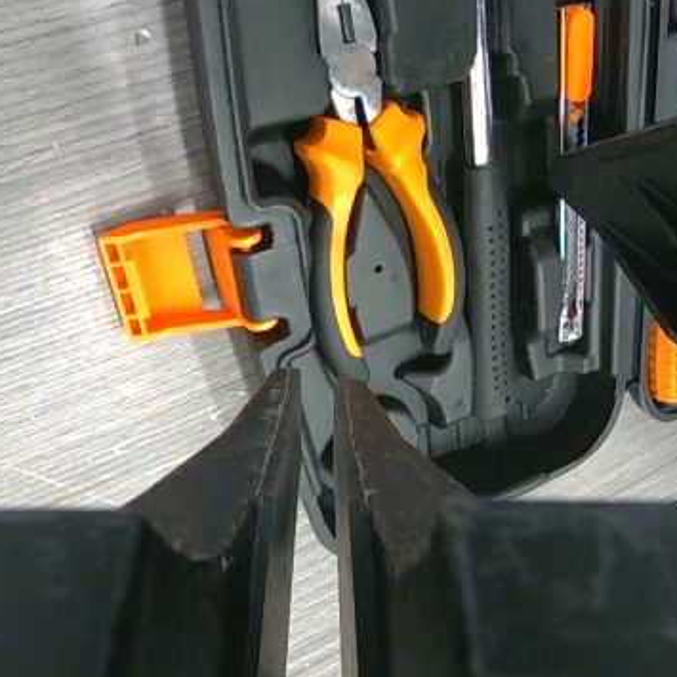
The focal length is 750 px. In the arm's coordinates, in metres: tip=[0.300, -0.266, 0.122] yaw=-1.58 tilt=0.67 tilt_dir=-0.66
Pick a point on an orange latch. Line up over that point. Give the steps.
Orange latch: pixel (174, 275)
Going straight down, the gripper lands at: (180, 252)
Gap right in the image ≈ -0.002 m
Gap up in the image ≈ -0.008 m
Image right, in the arm's axes = (cos(yaw), sin(yaw)) = (cos(-1.58), sin(-1.58)) = (-0.009, -1.000)
Image up, in the arm's axes = (-sin(yaw), cos(yaw)) = (1.000, -0.009)
Move = gap right · image right + gap up · image up = -0.002 · (-0.009, -1.000) + (-0.008) · (1.000, -0.009) = (-0.008, 0.002) m
New position = tip + move = (0.300, -0.266) + (-0.008, 0.002) = (0.292, -0.264) m
Distance to move = √((-0.008)² + 0.002²) = 0.008 m
Lined up before the move (within 0.02 m)? 0.008 < 0.02, so yes
